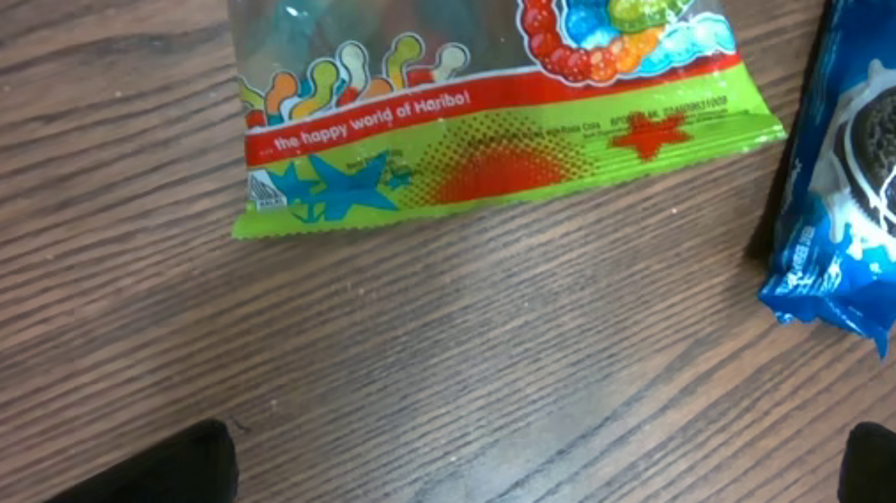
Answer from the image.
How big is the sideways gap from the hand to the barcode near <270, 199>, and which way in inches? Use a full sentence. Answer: The arm's lateral step to align the jaws with the barcode near <270, 199> is 2.8 in to the left.
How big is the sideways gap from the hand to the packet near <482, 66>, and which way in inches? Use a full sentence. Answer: The arm's lateral step to align the jaws with the packet near <482, 66> is 0.4 in to the left.
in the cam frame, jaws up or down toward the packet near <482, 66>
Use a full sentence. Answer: Judging by the wrist camera, the tool tip reaches alignment with the packet near <482, 66> by moving up.
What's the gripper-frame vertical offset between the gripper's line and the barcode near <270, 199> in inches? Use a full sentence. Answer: The TCP, moving up or down in the tool frame to center on the barcode near <270, 199>, needs to go 0.6 in up.
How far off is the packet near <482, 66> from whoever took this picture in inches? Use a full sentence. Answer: From where the picture was taken, the packet near <482, 66> is about 5.5 in away.
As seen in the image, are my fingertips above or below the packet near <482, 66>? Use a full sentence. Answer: In the image, the fingertips are below the packet near <482, 66>.
